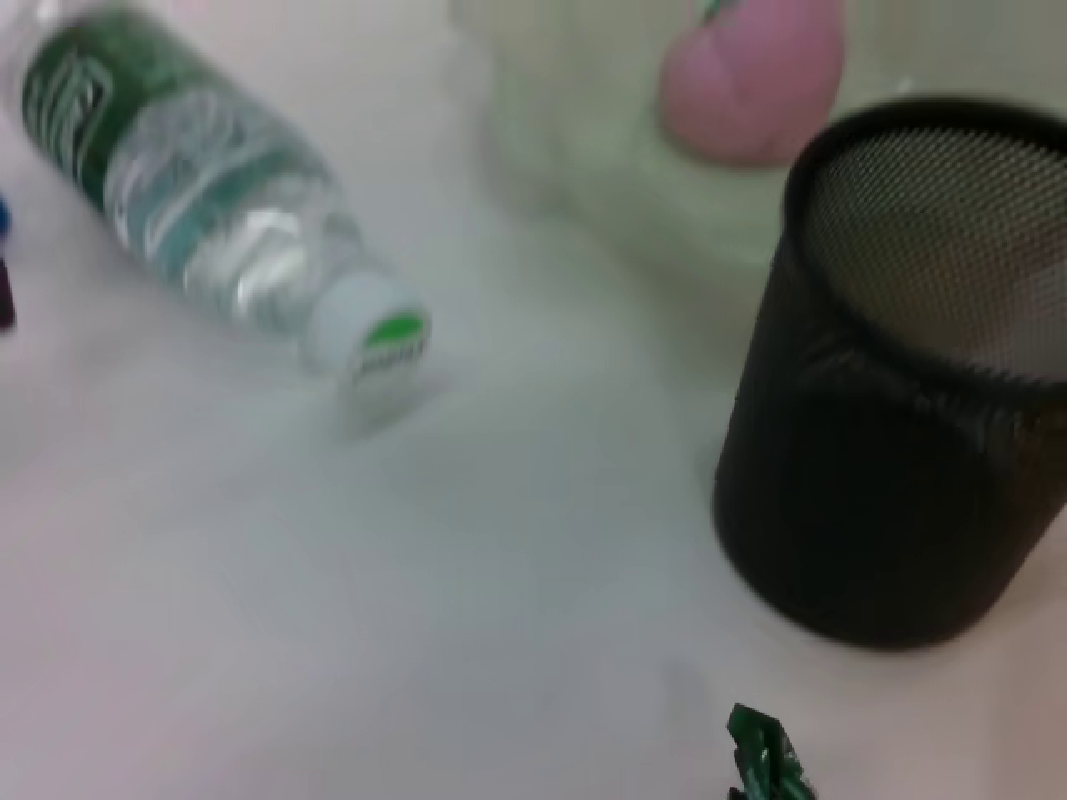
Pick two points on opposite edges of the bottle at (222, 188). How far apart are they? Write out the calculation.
Physical size ≈ 5.9 cm
Edges: (155, 274), (279, 117)
Size in the image = sqrt((279 - 155)^2 + (274 - 117)^2) = 200 px
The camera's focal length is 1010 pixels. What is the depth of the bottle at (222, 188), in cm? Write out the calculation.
Distance from the camera = focal length * physical size / size in the image = 1010 * 5.9 / 200 = 29.8 cm
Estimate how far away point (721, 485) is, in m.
0.27
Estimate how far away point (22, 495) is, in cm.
28.3
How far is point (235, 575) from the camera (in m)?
0.27
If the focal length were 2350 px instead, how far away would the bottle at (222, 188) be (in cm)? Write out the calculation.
Distance from the camera = focal length * physical size / size in the image = 2350 * 5.9 / 200 = 69.3 cm
